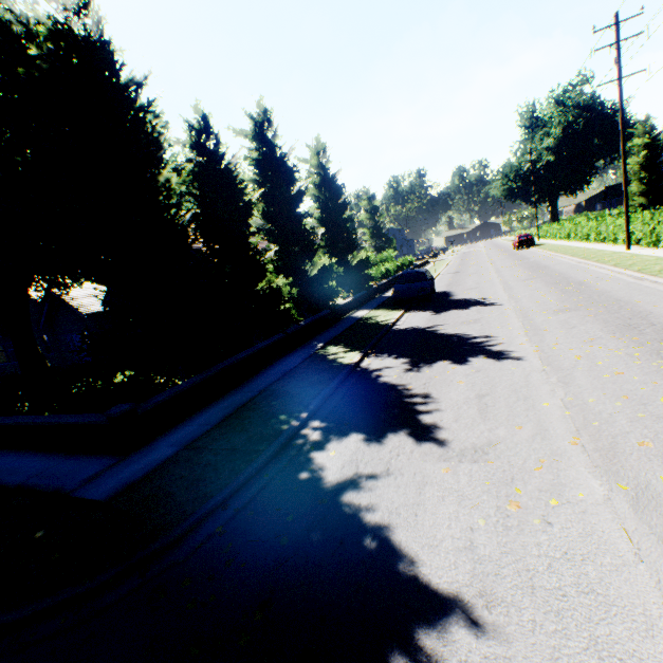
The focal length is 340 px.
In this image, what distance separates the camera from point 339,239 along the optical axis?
2285 centimetres

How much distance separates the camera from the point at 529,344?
8.28 meters

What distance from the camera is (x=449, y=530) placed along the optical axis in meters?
3.48

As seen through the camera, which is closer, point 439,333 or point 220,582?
point 220,582

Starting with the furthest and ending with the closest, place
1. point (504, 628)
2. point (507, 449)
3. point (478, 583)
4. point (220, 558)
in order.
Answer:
point (507, 449)
point (220, 558)
point (478, 583)
point (504, 628)

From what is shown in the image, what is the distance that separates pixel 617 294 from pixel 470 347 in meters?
6.18

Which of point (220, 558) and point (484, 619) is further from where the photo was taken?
point (220, 558)

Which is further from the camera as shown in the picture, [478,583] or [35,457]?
[35,457]

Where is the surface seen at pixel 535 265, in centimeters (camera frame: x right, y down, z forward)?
(1346, -435, 2240)

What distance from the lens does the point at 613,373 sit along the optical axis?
594cm

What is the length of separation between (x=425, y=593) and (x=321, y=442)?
3.12m

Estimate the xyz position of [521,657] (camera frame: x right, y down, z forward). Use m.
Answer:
(1.30, 2.22, 2.32)

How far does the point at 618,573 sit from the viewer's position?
272 centimetres

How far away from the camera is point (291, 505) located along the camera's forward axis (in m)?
4.35

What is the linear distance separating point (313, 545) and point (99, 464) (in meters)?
5.29

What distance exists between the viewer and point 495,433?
4972 mm

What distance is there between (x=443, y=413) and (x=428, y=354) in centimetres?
349

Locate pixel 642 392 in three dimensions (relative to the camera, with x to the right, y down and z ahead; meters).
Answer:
(4.73, 0.93, 5.17)

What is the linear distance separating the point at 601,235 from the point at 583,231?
15.9ft

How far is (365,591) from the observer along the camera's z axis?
3012mm

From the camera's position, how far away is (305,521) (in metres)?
4.02

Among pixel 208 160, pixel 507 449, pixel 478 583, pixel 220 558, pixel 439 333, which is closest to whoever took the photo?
pixel 478 583

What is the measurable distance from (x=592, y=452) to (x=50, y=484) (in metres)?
8.76
